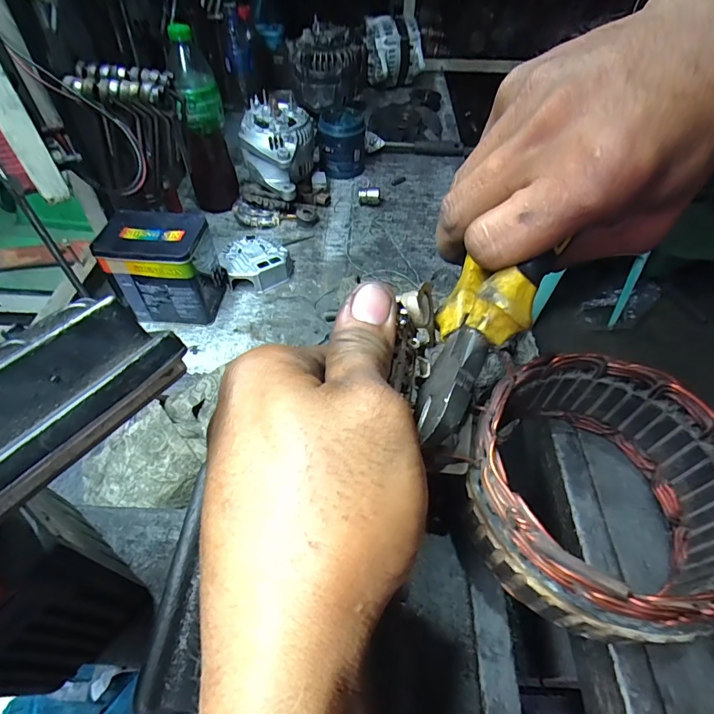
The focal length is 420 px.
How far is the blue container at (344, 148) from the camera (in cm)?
85.2
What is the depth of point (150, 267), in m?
0.55
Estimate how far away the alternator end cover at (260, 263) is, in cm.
67.4
